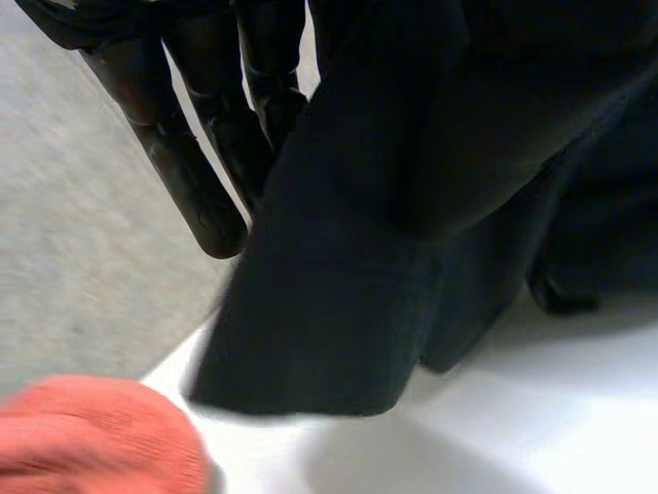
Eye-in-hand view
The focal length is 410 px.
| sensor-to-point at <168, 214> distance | 21 inches |
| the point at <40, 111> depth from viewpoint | 18 inches |
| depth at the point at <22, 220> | 18 inches |
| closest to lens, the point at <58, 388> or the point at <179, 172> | the point at <179, 172> |
